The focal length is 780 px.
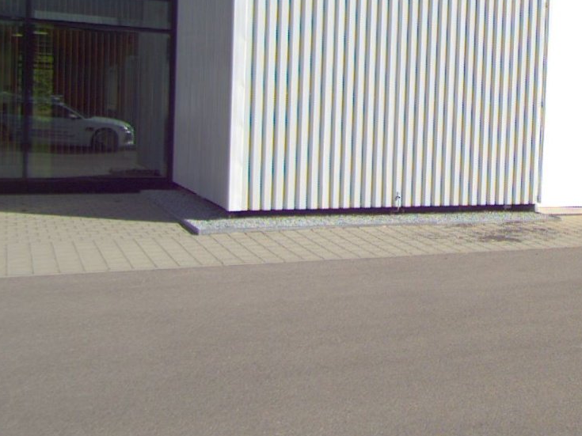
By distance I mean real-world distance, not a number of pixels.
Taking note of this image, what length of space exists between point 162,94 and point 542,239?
22.8ft

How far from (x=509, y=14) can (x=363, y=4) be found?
89.4 inches

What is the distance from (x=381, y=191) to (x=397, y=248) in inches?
89.4

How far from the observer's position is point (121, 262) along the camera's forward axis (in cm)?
735

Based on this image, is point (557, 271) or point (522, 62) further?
point (522, 62)

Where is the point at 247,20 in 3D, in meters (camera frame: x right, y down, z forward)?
(-0.52, -2.27, 9.43)

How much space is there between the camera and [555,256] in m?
7.86

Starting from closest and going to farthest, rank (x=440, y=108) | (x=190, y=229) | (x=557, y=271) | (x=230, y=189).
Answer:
(x=557, y=271) → (x=190, y=229) → (x=230, y=189) → (x=440, y=108)

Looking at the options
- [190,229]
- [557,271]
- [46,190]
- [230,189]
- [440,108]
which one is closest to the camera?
[557,271]

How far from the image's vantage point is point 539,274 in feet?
23.4

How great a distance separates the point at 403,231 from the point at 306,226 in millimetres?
1129

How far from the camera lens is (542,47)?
10771 millimetres

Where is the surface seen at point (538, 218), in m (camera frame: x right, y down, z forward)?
(3.36, 0.02, 10.33)

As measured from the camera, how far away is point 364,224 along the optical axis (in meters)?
9.54

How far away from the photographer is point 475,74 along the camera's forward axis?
34.5 feet

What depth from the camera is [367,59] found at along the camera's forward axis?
392 inches

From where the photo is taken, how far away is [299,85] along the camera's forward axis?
9.69 metres

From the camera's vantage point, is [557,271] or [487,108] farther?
[487,108]

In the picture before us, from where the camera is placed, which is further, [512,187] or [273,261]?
[512,187]

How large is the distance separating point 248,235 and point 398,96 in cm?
296

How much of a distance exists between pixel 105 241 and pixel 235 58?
8.67 feet

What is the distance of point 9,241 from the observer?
8.11 m

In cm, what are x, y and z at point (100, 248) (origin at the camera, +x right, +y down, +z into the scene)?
(-176, 26, 789)
